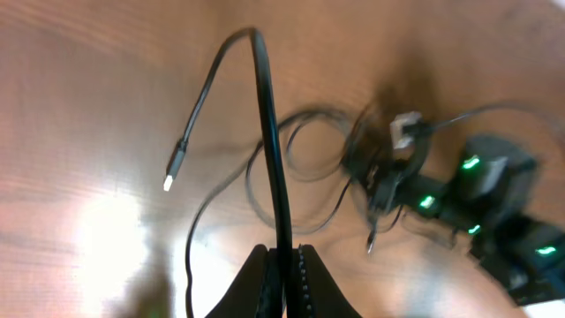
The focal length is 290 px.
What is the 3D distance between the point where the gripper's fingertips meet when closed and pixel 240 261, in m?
0.37

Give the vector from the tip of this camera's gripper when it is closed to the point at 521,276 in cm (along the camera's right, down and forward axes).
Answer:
(23.1, 7.9, 18.0)

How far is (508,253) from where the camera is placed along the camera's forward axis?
28.7 centimetres

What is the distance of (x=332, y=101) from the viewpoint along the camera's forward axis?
0.45m

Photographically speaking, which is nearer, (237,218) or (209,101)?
(209,101)

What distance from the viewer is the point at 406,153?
19.34 inches

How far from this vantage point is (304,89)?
1.409 feet

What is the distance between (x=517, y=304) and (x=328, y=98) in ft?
1.09

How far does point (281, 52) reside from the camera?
0.41 m

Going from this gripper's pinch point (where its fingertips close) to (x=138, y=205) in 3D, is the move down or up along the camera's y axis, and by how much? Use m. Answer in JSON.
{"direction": "down", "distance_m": 0.026}

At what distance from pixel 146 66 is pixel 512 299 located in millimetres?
481

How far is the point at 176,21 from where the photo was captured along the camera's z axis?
35.6 cm

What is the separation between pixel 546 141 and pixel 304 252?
829mm

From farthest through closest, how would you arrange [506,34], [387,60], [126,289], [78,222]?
[506,34]
[387,60]
[126,289]
[78,222]

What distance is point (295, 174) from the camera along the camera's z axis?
44.6 centimetres

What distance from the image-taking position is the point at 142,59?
350 millimetres

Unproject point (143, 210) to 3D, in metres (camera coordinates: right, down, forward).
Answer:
(-0.187, 0.067, 0.377)

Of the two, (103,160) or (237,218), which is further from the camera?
(237,218)

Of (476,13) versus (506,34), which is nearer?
(476,13)

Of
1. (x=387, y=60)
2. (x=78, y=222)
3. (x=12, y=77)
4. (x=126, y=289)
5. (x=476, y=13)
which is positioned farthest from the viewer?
(x=476, y=13)

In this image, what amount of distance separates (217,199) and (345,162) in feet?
0.70

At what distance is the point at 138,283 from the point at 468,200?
0.43 meters

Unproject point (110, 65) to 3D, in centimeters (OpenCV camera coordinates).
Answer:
(-20.7, -11.2, 33.9)

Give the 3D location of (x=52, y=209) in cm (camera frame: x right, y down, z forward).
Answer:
(-27.9, 6.0, 34.1)

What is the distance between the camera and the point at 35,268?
344 mm

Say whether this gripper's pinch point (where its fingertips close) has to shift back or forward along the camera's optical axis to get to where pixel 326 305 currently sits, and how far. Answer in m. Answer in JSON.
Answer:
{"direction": "back", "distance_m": 0.036}

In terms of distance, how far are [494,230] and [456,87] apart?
1.063ft
